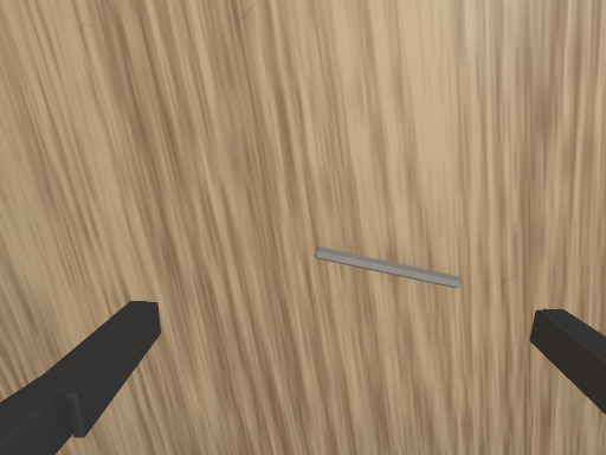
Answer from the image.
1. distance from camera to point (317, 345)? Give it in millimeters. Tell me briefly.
The image puts point (317, 345) at a depth of 219 mm.
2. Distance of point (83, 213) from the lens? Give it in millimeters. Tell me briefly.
Point (83, 213) appears at a camera distance of 202 mm.
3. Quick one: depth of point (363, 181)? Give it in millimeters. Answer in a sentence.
The estimated depth of point (363, 181) from the camera is 195 mm.
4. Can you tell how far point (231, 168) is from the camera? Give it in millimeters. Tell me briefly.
The image puts point (231, 168) at a depth of 195 mm.
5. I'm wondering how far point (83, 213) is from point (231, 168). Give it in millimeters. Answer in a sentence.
The real-world distance between point (231, 168) and point (83, 213) is approximately 90 mm.
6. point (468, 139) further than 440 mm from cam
no
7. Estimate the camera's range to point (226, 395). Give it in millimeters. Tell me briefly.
The camera's distance to point (226, 395) comes out to 229 mm.
